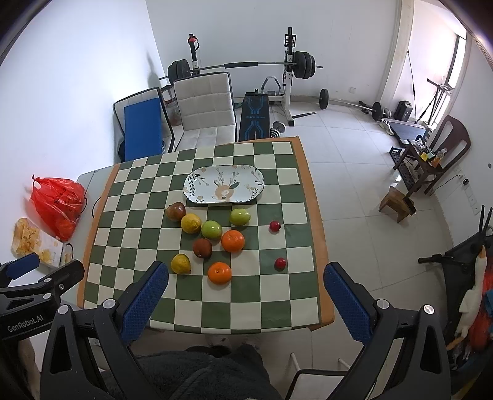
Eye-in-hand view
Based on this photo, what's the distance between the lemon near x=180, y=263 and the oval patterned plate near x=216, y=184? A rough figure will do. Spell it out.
thirty centimetres

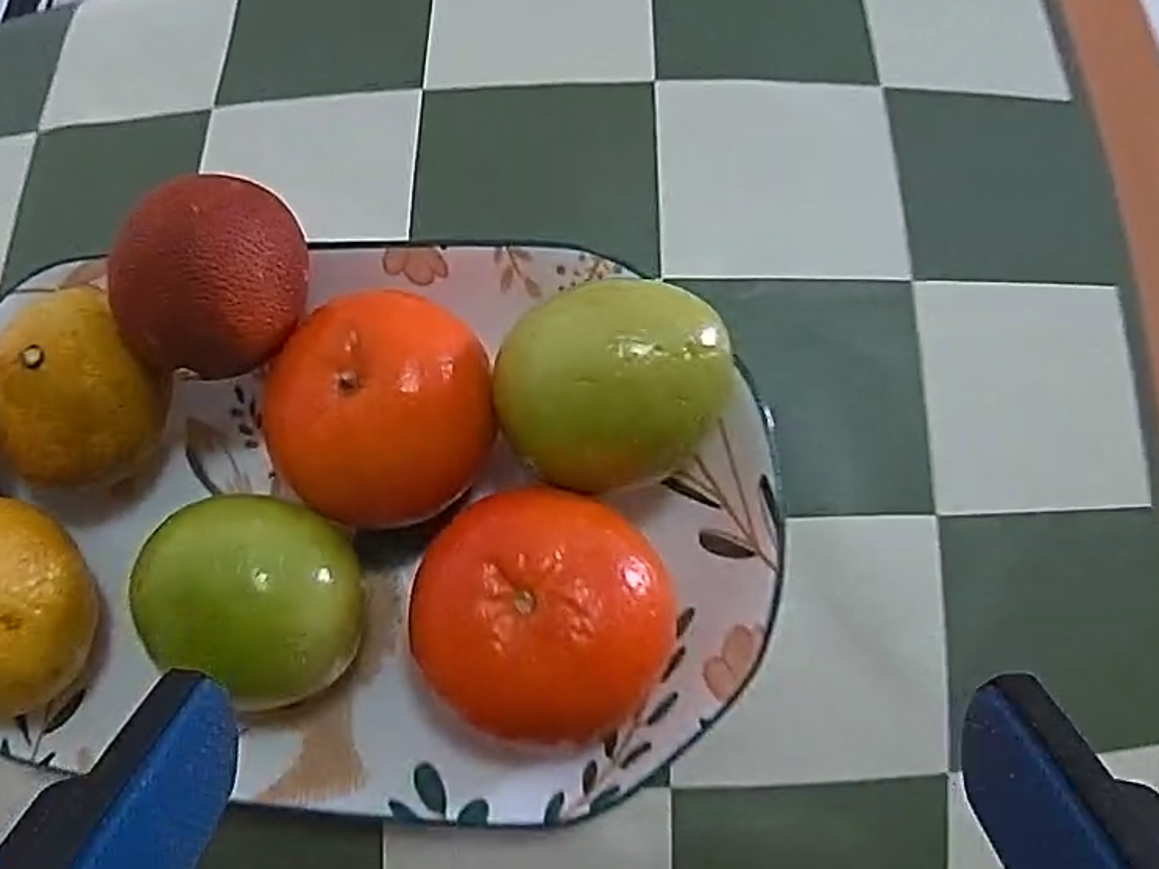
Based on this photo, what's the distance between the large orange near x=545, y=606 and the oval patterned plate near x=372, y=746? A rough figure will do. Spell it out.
seven centimetres

